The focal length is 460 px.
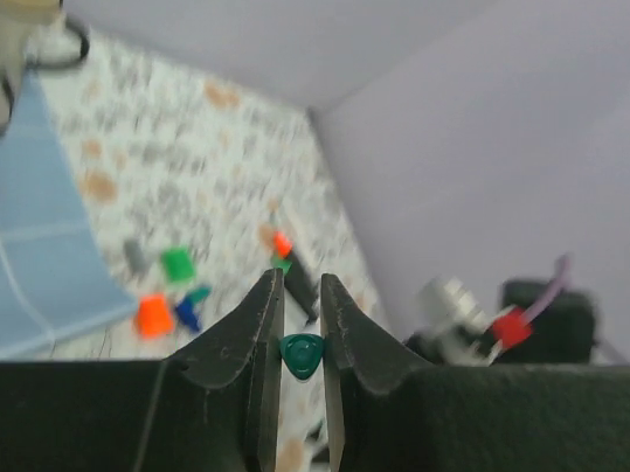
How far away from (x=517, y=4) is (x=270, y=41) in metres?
0.384

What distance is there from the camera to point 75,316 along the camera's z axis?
29.1 centimetres

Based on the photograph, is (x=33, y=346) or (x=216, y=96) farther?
(x=216, y=96)

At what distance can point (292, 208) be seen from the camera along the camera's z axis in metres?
0.597

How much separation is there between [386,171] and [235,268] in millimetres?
417

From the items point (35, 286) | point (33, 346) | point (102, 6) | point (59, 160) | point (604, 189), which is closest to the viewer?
point (33, 346)

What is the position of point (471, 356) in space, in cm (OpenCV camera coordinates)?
(11.0, 8.5, 32.3)

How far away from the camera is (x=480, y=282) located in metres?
0.727

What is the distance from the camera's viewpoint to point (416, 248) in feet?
2.542

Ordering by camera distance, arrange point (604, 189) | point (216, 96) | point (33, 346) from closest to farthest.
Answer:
point (33, 346)
point (216, 96)
point (604, 189)

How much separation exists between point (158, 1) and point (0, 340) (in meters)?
0.381

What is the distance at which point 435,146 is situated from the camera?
2.475ft

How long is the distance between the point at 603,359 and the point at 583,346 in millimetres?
392

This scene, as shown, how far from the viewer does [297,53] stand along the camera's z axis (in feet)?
2.189

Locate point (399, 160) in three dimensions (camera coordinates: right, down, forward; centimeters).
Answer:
(14.4, -12.9, 78.6)

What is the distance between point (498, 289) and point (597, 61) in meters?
0.355

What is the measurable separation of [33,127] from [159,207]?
0.117 m

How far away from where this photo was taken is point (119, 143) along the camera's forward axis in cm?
39.9

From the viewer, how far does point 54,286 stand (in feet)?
0.978

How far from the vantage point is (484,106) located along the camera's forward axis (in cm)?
71.5

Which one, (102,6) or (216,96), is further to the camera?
(216,96)

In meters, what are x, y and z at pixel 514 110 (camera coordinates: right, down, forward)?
(0.304, -0.191, 0.694)

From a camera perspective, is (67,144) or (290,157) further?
(290,157)
